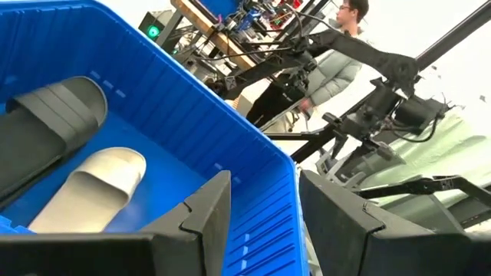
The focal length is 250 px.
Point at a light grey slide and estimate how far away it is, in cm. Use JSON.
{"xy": [94, 194], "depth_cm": 39.9}
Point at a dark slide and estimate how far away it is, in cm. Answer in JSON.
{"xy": [54, 119], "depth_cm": 34.2}
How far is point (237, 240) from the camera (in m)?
0.558
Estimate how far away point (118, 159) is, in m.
0.448
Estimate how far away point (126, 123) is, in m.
0.597
